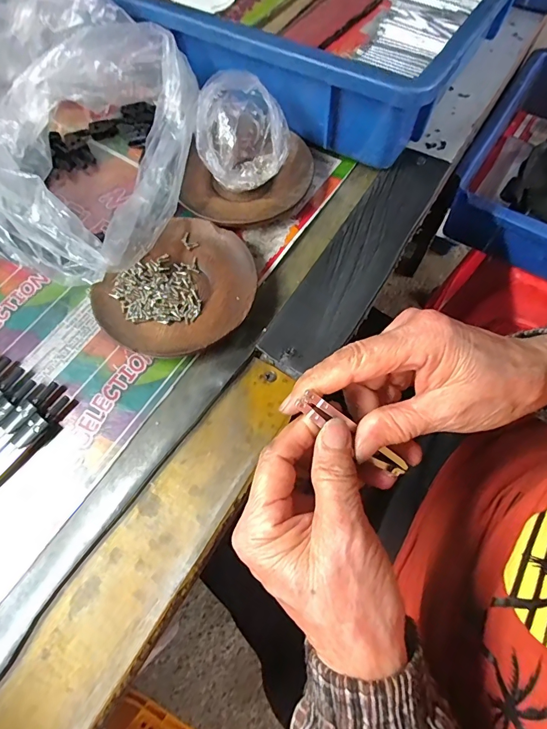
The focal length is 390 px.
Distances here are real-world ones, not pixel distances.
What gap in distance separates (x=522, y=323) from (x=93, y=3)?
54.4cm

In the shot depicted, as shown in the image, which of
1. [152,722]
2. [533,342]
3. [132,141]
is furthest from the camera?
[152,722]

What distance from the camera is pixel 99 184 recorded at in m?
0.345

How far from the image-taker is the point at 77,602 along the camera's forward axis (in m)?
0.220

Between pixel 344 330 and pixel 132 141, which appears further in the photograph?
pixel 132 141

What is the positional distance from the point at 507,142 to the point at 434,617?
56.6cm

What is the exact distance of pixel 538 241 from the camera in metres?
0.405

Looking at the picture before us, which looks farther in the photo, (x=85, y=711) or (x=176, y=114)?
(x=176, y=114)

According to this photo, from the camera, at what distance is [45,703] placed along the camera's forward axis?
20.3 cm

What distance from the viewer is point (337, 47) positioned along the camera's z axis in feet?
1.299

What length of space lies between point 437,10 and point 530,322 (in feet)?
1.178

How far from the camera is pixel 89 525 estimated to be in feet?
0.758

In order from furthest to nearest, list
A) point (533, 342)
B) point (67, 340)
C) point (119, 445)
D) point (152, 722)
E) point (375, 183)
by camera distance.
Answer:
1. point (152, 722)
2. point (375, 183)
3. point (67, 340)
4. point (119, 445)
5. point (533, 342)

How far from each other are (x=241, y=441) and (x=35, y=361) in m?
0.158

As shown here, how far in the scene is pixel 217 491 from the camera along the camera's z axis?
0.791 feet

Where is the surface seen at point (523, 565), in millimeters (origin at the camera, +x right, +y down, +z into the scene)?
(144, 115, 227)

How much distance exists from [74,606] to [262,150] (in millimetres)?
351

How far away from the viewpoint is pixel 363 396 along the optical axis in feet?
0.719

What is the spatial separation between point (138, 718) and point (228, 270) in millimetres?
787

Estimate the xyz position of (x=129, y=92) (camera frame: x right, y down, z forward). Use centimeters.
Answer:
(-12.1, -22.8, 33.0)

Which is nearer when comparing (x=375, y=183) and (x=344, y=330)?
(x=344, y=330)

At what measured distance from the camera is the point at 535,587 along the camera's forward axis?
0.705 ft

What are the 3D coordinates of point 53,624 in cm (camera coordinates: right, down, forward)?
(-12.1, 14.2, 21.6)
